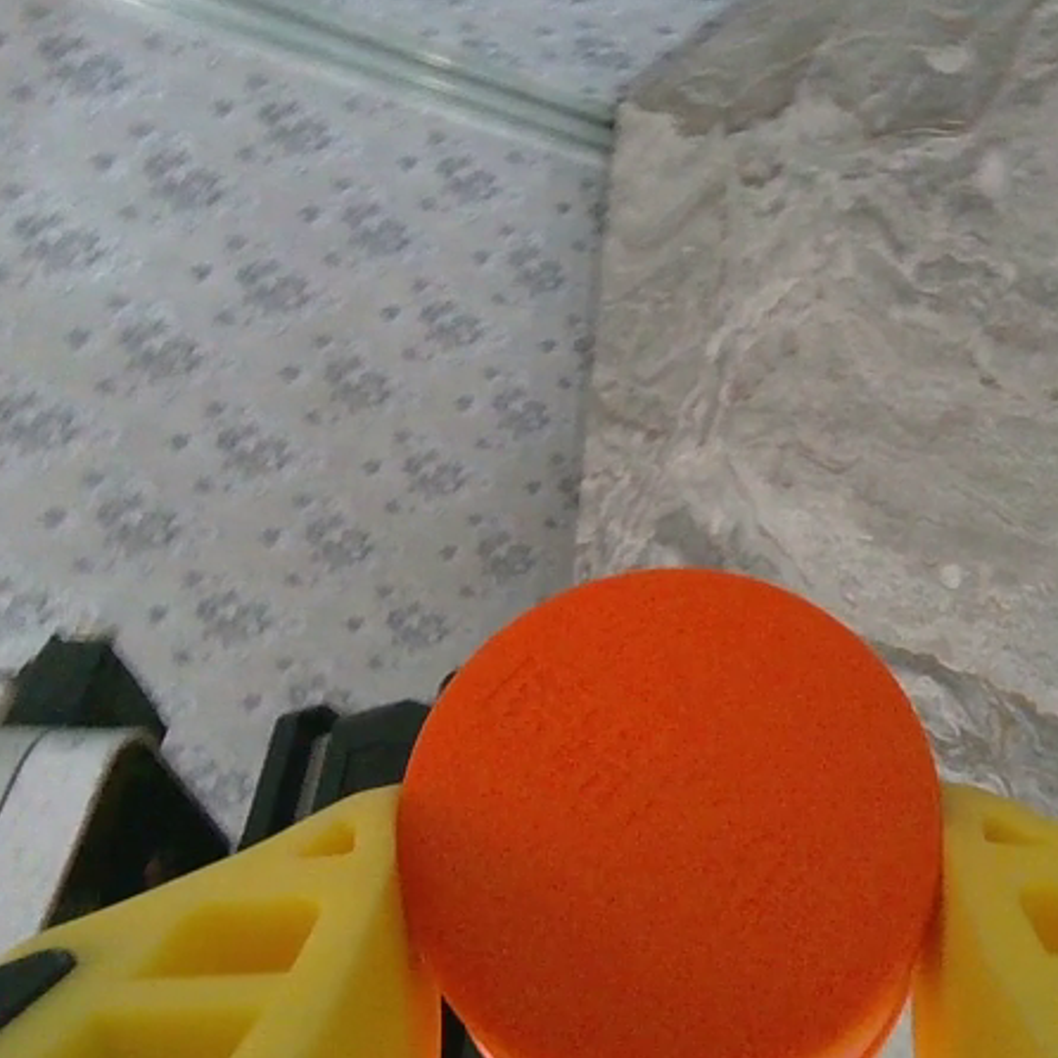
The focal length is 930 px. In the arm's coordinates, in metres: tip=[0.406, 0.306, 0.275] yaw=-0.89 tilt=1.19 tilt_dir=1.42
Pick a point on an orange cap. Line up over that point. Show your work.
Orange cap: pixel (670, 812)
Going straight down, the gripper lands at: (668, 845)
Gap right in the picture ~ 0.011 m
Gap up in the picture ~ 0.004 m
Picture right, in the arm's axes = (cos(yaw), sin(yaw)) = (cos(-0.89), sin(-0.89)) = (0.629, -0.777)
Picture up, in the arm's axes = (-sin(yaw), cos(yaw)) = (0.777, 0.629)
Move = gap right * picture right + gap up * picture up = 0.011 * (0.629, -0.777) + 0.004 * (0.777, 0.629) = (0.010, -0.006) m
New position = tip + move = (0.406, 0.306) + (0.010, -0.006) = (0.416, 0.300) m
Length of the move = sqrt(0.010**2 + (-0.006)**2) = 0.012 m
Lined up before moving (within 0.02 m)? 0.012 < 0.02, so yes
